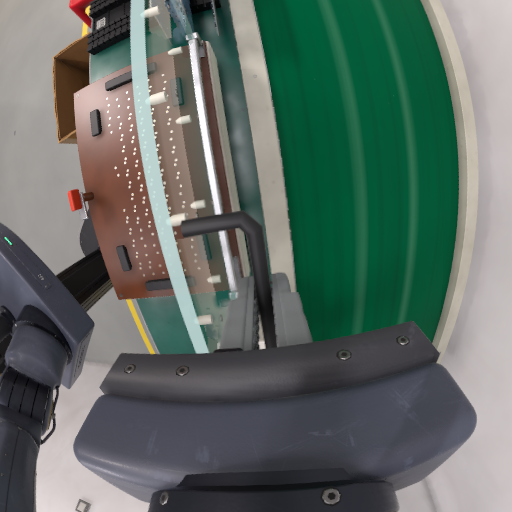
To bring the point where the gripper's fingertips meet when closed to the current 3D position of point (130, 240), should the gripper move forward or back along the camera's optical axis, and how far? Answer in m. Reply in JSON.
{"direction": "forward", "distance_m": 0.184}

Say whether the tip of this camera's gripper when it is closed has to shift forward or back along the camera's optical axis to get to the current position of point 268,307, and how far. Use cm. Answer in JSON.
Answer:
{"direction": "back", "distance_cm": 2.3}

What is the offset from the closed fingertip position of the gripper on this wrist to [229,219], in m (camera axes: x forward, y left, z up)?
(-0.042, 0.020, 0.040)

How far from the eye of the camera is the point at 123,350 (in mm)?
1534

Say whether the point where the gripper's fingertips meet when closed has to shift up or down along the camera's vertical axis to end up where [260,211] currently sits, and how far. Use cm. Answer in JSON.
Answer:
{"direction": "up", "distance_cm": 9.9}

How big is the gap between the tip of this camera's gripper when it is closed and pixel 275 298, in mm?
35

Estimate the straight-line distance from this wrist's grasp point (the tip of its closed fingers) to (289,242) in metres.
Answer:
0.28

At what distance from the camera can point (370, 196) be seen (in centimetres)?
40.3

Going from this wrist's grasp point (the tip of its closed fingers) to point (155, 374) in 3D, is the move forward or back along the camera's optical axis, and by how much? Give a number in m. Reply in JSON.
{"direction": "back", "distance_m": 0.096}

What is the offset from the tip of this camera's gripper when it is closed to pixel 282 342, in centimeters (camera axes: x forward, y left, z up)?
(-6.9, -0.5, -1.4)

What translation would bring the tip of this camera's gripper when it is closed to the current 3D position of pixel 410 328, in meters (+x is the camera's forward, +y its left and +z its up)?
(-0.095, -0.047, -0.003)

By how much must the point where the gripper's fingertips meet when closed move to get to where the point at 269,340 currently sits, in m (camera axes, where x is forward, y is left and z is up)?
(-0.014, -0.003, -0.033)

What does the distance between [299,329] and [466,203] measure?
0.54 metres

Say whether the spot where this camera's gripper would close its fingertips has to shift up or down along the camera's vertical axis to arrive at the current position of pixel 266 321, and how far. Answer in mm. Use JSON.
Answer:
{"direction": "down", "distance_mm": 19}

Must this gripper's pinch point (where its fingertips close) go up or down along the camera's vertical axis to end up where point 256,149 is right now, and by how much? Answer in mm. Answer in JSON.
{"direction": "up", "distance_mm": 200}

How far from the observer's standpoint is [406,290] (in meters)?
0.47

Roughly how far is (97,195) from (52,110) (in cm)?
146.0

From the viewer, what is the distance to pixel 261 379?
6.1cm

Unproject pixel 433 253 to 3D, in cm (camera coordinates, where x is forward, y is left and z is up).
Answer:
(43.9, -40.4, 0.6)

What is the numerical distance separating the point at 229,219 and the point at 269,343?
0.08 meters
